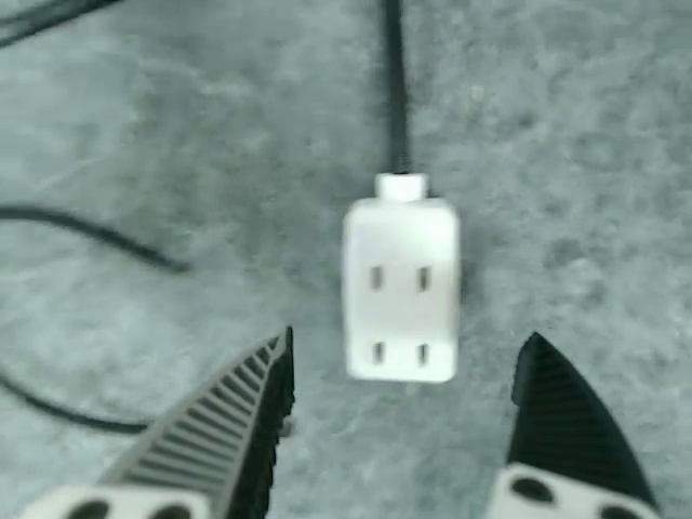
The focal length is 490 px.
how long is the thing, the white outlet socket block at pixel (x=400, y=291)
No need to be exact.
6 centimeters
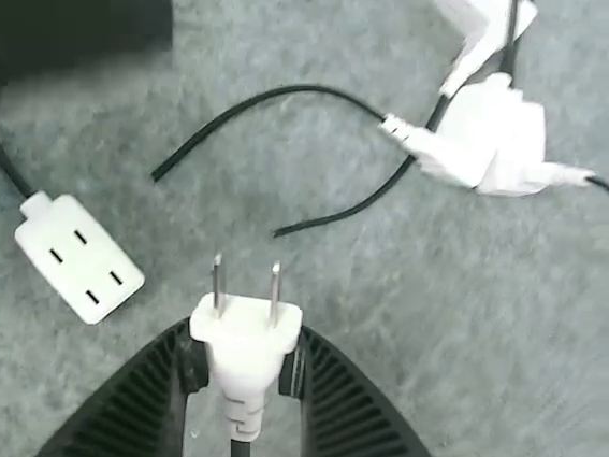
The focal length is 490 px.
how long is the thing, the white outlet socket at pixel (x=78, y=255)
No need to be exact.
6 centimeters
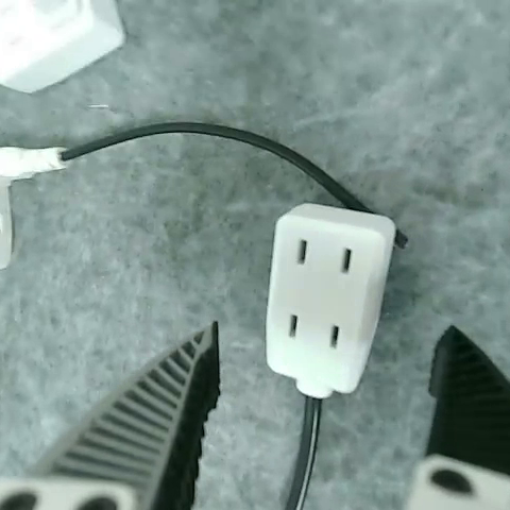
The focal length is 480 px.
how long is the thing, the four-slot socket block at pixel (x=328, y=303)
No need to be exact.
5 centimeters
